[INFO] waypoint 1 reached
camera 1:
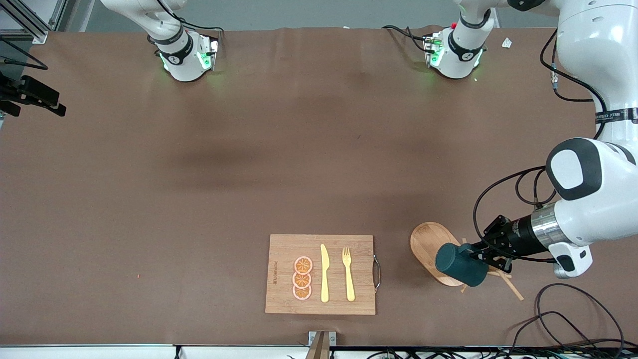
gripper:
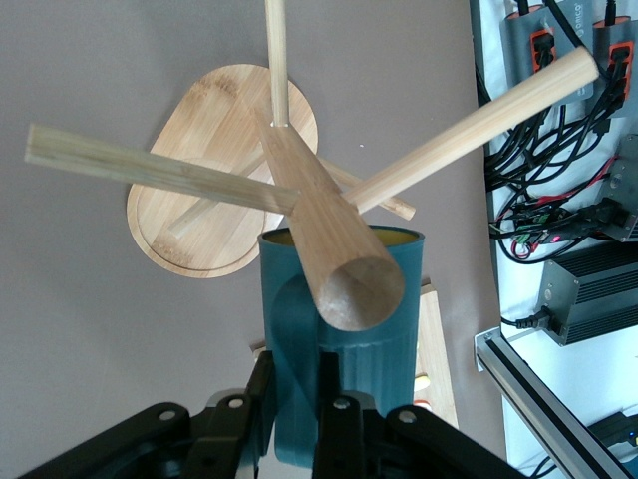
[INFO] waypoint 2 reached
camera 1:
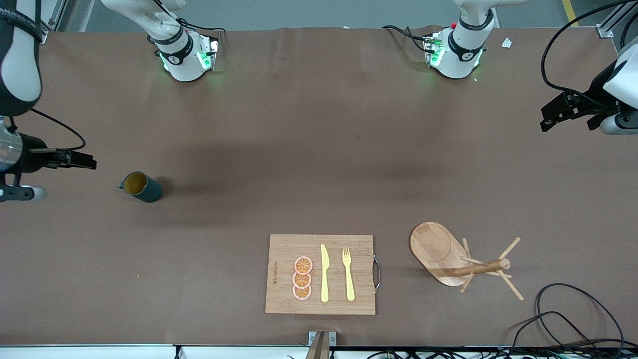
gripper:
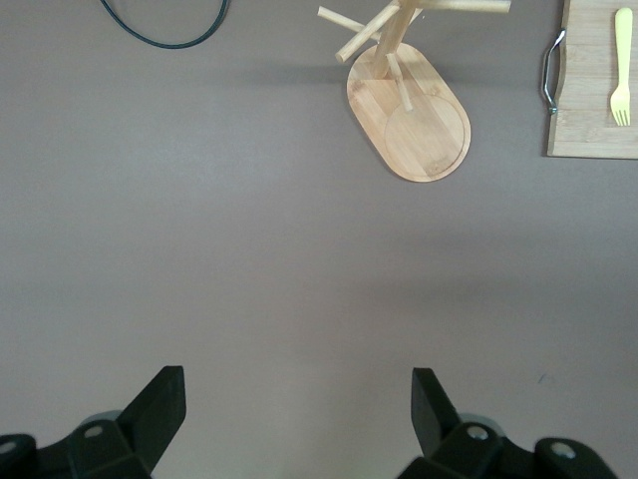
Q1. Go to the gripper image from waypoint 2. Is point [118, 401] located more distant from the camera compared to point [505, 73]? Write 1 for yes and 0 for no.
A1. 1

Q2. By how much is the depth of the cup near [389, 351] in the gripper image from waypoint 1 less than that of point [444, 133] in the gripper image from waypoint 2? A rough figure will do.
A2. 427 millimetres

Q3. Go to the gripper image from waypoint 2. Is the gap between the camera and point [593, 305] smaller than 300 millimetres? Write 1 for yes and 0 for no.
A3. 0

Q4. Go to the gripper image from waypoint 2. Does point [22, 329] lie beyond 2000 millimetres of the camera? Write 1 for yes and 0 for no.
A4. 0

